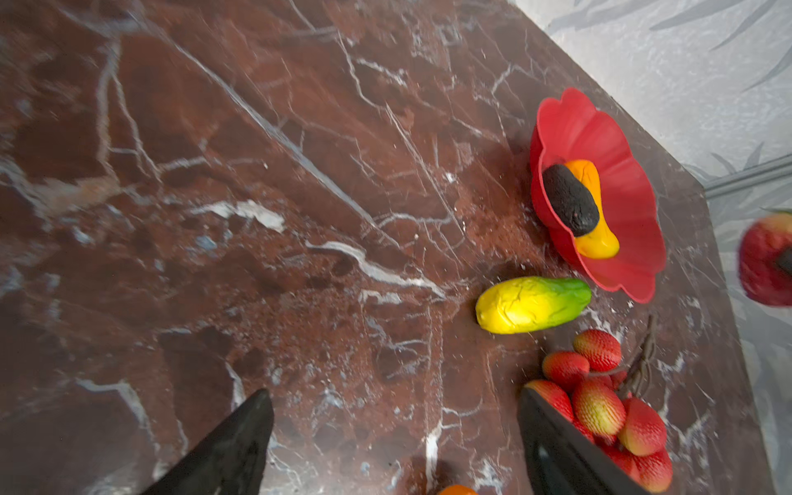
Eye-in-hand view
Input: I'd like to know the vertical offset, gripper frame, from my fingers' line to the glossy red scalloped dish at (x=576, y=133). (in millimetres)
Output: up: 46 millimetres
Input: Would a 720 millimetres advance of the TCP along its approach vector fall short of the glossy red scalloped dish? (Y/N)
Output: N
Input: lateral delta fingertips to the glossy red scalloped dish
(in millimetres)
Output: right: 258 millimetres
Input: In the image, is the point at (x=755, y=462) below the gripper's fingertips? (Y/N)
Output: Y
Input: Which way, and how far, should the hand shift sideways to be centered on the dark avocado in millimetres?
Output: right: 192 millimetres
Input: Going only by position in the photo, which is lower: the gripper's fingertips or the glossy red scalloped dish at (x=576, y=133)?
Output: the gripper's fingertips
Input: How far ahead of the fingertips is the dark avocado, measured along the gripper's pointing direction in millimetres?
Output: 224 millimetres
